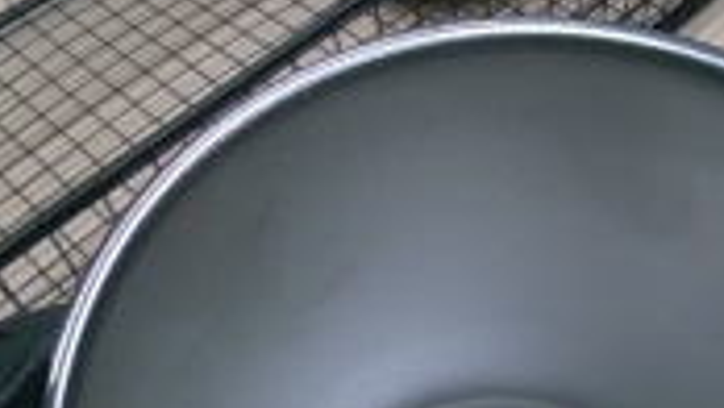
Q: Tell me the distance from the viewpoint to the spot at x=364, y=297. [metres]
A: 0.103 metres
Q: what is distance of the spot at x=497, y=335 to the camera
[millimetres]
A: 110 millimetres
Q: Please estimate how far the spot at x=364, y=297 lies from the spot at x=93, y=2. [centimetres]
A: 32.6 centimetres
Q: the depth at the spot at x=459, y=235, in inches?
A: 4.0 inches
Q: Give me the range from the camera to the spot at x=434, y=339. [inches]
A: 4.3 inches
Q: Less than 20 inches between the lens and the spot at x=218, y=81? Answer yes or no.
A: Yes
